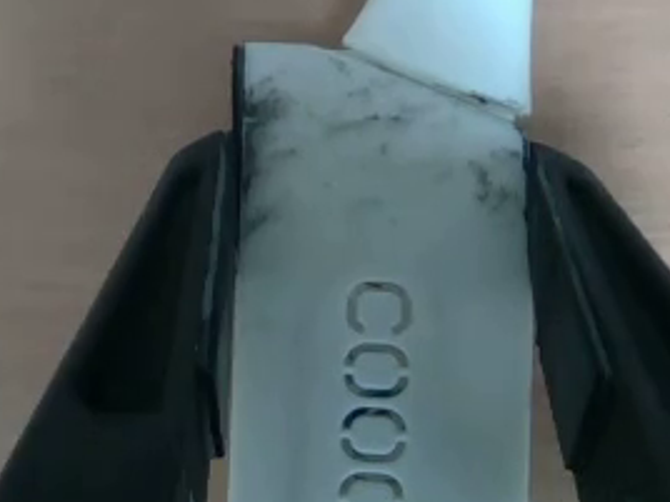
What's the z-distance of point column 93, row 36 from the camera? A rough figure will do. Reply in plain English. The distance from the camera to point column 93, row 36 is 16 centimeters.
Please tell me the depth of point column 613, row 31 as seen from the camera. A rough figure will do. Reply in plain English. From where the picture was taken, point column 613, row 31 is about 16 centimeters away.
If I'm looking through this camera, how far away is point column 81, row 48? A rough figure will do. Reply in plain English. Relative to the camera, point column 81, row 48 sits at a depth of 16 centimeters.
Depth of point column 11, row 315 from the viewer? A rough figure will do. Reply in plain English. The depth of point column 11, row 315 is 15 centimeters.
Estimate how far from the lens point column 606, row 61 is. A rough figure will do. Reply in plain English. The camera sees point column 606, row 61 at a depth of 16 centimeters.
